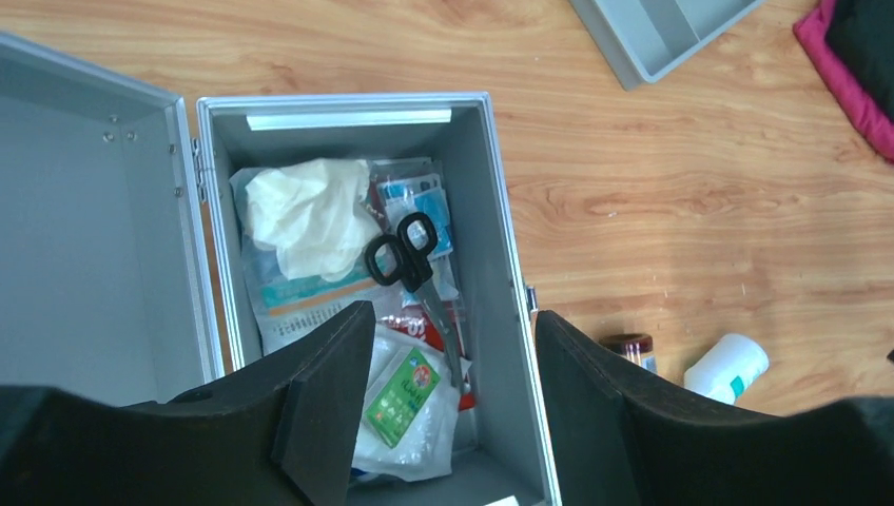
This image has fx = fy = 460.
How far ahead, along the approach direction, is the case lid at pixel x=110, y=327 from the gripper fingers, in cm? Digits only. 2.2
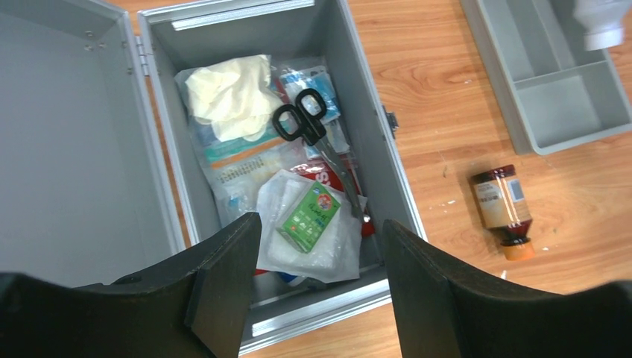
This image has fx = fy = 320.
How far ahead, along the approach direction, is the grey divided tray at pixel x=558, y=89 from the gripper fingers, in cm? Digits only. 27.7
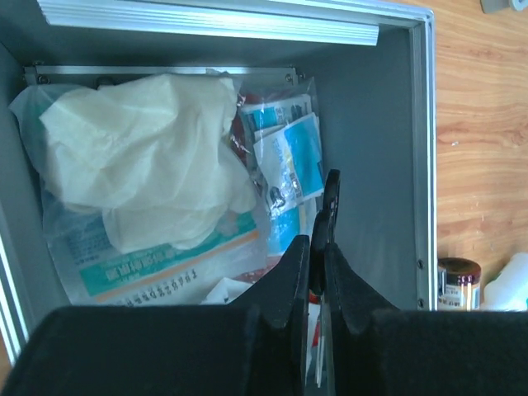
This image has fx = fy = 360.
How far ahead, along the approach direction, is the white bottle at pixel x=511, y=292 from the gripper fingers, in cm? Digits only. 9.0
